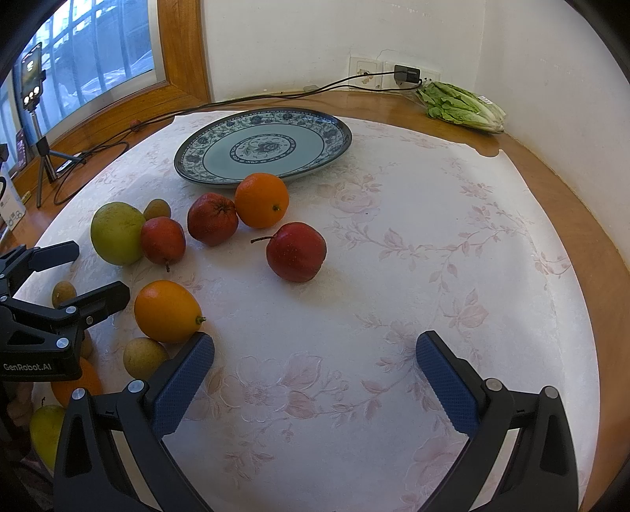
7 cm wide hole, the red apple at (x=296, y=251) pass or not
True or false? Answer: true
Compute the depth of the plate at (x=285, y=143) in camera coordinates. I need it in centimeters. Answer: approx. 23.2 cm
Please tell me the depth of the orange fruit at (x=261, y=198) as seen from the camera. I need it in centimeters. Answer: approx. 13.9 cm
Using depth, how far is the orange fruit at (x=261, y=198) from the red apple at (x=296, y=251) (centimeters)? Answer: approx. 4.6 cm
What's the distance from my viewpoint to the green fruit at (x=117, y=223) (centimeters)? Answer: approx. 11.6 cm
